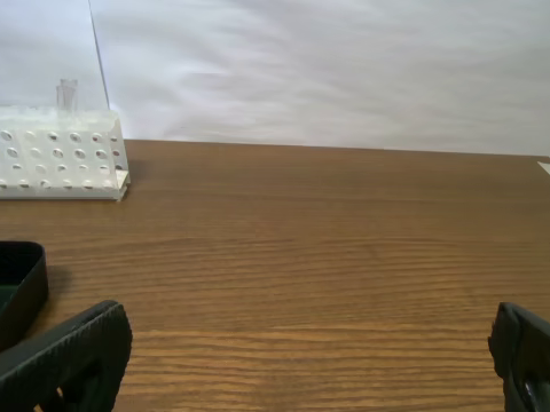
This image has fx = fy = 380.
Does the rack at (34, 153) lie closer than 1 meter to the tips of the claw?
yes

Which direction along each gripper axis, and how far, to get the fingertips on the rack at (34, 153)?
left 309 mm, down 67 mm and forward 313 mm

